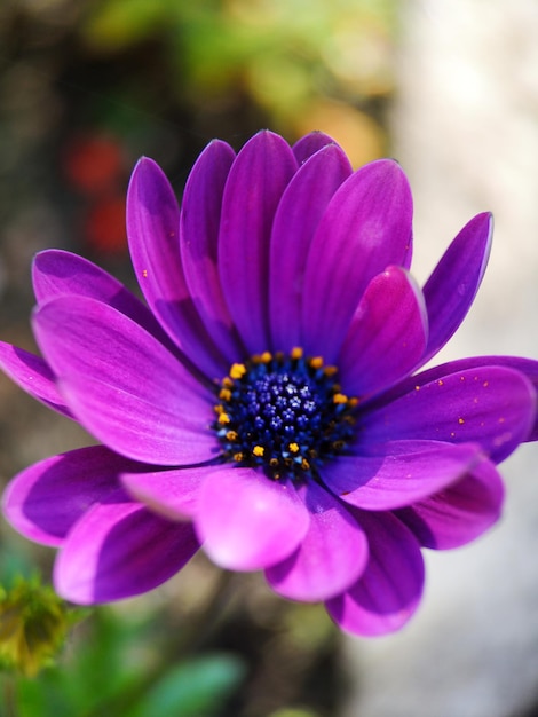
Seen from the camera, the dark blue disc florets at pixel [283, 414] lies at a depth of 14.2cm.
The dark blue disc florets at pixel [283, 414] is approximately 1.5cm in width.
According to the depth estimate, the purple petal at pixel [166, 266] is 13.3cm from the camera.
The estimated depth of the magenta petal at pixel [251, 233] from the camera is 13.5cm.
